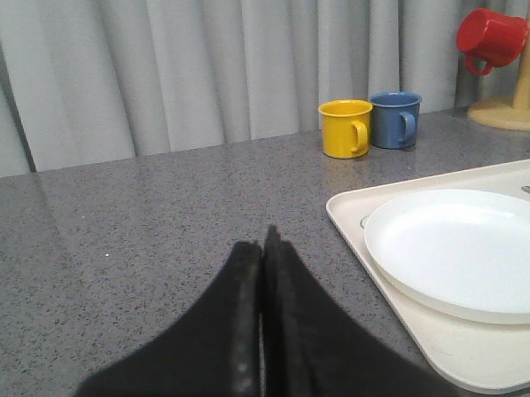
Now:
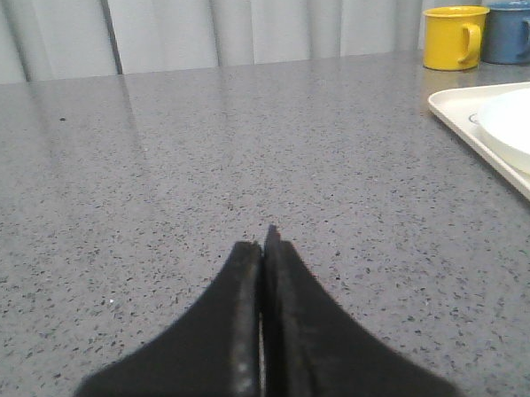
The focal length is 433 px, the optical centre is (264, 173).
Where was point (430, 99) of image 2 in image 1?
[327, 206]
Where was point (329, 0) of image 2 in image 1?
[236, 92]
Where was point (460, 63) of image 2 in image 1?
[353, 152]
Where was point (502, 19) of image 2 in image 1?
[384, 113]
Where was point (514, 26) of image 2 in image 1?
[394, 119]
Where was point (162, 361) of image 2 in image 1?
on the gripper
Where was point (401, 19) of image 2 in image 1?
[302, 104]
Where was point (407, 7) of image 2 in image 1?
[306, 94]
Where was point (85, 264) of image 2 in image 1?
out of view
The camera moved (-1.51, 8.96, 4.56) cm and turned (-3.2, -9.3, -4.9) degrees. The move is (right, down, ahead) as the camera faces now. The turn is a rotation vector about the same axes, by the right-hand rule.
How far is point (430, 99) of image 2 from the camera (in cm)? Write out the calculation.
Same point in image 1: (327, 206)
Lens distortion: small
Corrected for the turn = (327, 206) rotated by (3.2, 9.3, 4.9) degrees = (399, 191)
Parallax in y = 191 - 99 = 92 px
Pixels from centre = 191 - 173 = 18 px
Depth = (focal length * move down - pixels from centre * move ahead) / parallax = (433 * 8.96 - 18 * 4.56) / 92 = (3879.68 - 82.08) / 92 = 3797.6 / 92 = 41.3 cm
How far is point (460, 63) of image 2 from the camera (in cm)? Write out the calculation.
Same point in image 1: (353, 152)
Lens distortion: small
Corrected for the turn = (353, 152) rotated by (3.2, 9.3, 4.9) degrees = (433, 137)
Parallax in y = 137 - 63 = 74 px
Pixels from centre = 137 - 173 = -36 px
Depth = (focal length * move down - pixels from centre * move ahead) / parallax = (433 * 8.96 - (-36) * 4.56) / 74 = (3879.68 - (-164.16)) / 74 = 4043.84 / 74 = 54.6 cm
